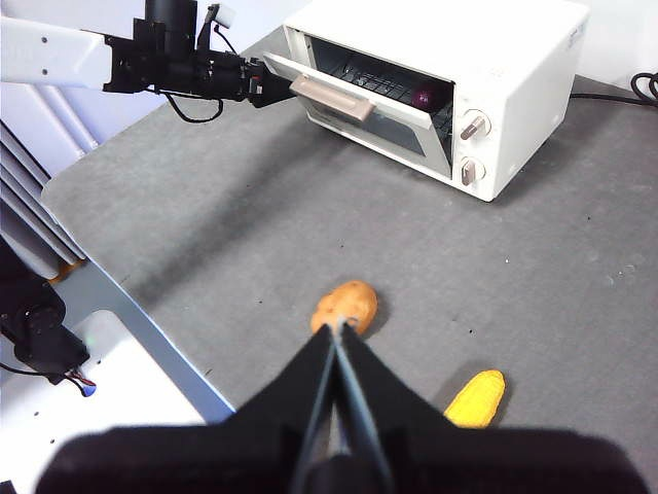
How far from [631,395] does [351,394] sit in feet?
1.70

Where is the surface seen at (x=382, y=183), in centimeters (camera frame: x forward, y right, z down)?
(72.9, 7.2, -9.7)

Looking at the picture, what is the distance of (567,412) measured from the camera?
49.1 centimetres

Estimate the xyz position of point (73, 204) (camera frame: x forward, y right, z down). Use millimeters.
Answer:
(809, -458, -71)

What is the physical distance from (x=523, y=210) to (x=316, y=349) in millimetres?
612

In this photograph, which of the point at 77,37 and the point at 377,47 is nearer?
the point at 77,37

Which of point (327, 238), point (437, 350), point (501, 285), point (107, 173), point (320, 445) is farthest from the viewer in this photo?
point (107, 173)

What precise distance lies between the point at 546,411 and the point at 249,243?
446 millimetres

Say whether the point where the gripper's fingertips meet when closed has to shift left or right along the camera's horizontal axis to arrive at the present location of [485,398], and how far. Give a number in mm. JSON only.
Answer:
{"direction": "right", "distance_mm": 152}

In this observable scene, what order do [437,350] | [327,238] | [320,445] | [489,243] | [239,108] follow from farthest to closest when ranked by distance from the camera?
[239,108]
[327,238]
[489,243]
[437,350]
[320,445]

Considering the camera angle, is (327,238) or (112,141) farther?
(112,141)

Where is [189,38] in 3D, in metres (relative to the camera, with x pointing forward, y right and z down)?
(0.549, -0.174, -0.243)

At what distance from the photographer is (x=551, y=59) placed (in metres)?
0.55

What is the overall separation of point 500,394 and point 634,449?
137 millimetres

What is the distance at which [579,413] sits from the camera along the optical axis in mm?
488

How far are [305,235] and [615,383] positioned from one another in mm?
427

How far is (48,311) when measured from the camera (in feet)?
1.73

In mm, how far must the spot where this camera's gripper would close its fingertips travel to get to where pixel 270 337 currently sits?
482

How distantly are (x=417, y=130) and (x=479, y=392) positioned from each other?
13.44 inches

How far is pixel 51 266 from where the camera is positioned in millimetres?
1630

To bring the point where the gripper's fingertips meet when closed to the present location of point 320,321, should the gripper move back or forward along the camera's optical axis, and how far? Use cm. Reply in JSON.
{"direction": "forward", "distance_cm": 41.1}

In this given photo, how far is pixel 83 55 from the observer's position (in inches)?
18.63

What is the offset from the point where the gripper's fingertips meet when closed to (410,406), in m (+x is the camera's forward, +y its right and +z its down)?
(-0.048, 0.014, 0.004)

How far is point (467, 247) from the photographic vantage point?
0.63 m

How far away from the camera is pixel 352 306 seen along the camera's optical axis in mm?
547

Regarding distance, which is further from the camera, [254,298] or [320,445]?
[254,298]

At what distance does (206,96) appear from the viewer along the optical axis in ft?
2.00
